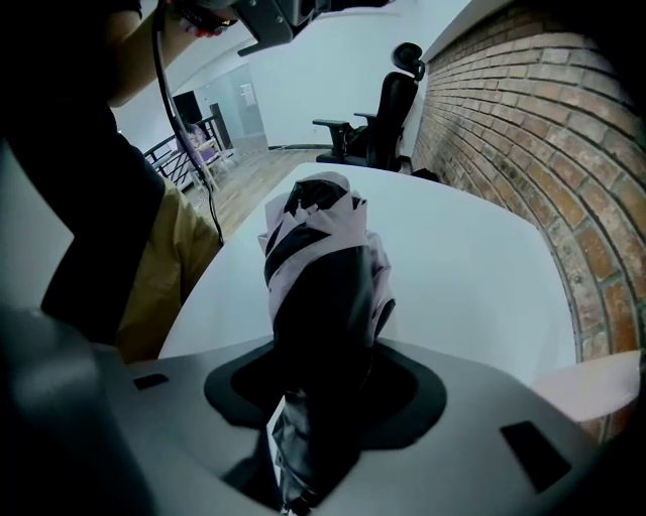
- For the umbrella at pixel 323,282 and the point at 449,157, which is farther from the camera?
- Farther: the point at 449,157
